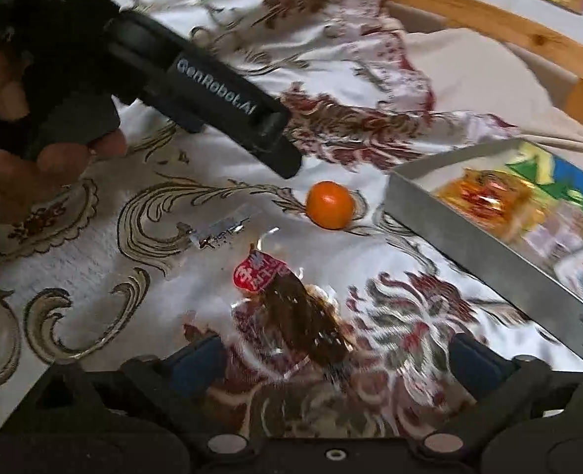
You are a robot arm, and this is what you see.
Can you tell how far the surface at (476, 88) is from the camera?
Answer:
The depth is 45.9 centimeters.
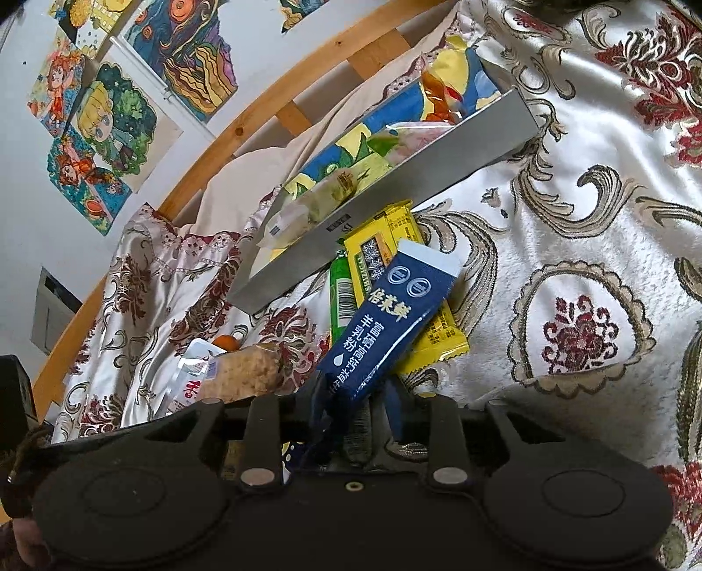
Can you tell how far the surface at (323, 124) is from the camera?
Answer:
The depth is 51.8 centimeters.
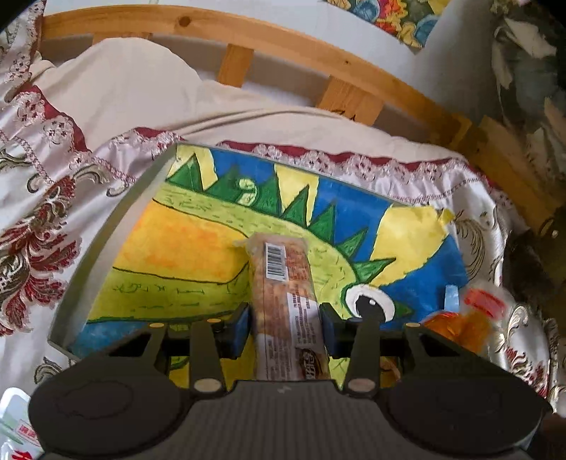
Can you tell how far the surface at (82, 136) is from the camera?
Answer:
The depth is 23.7 centimeters.
